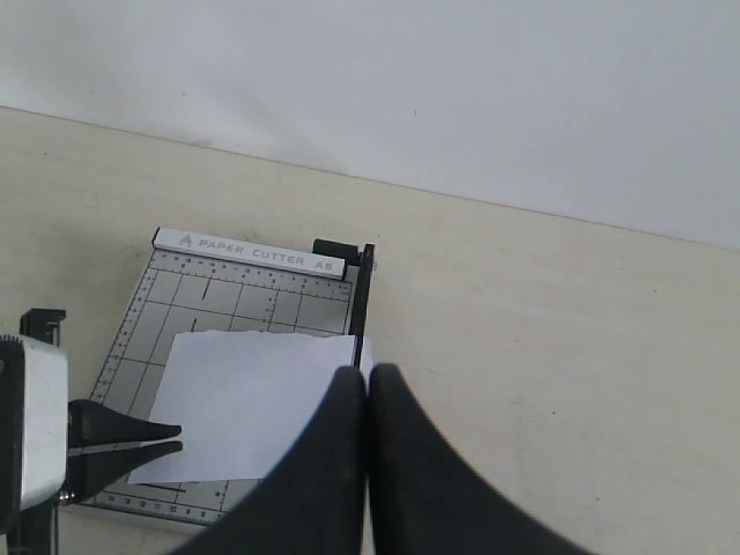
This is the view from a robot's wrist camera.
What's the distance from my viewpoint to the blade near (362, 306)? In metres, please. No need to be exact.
~0.47 metres
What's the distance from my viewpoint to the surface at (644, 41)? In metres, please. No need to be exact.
~0.43 metres
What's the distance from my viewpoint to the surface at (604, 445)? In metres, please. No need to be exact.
~0.47 metres
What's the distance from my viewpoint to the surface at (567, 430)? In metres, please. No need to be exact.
~0.47 metres
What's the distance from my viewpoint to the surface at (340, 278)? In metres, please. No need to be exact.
~0.49 metres
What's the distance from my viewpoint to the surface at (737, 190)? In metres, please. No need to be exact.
~0.54 metres
